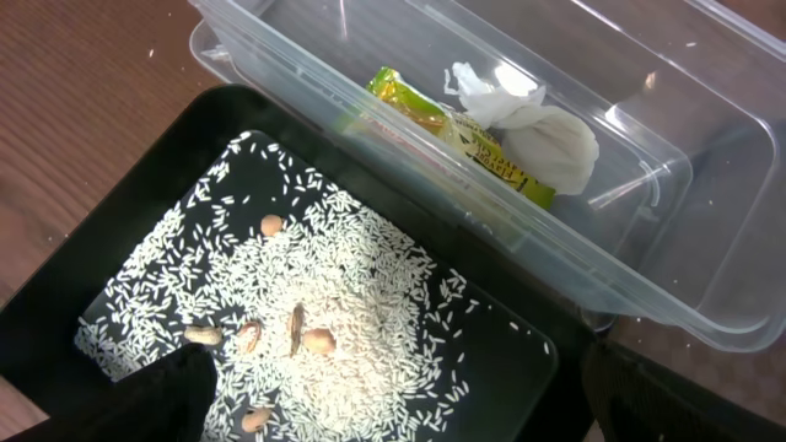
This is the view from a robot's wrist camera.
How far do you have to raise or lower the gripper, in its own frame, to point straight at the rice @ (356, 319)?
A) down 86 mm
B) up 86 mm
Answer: A) down 86 mm
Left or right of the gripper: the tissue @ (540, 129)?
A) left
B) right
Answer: B) right
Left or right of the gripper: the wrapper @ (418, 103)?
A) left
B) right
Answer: B) right
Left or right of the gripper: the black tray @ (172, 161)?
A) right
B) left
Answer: B) left
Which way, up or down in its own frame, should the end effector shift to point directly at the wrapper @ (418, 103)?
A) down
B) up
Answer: B) up
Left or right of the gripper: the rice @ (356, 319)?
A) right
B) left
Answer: B) left
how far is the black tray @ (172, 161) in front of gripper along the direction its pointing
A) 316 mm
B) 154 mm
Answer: B) 154 mm
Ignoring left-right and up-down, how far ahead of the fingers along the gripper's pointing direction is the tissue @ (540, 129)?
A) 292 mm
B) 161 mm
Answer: B) 161 mm
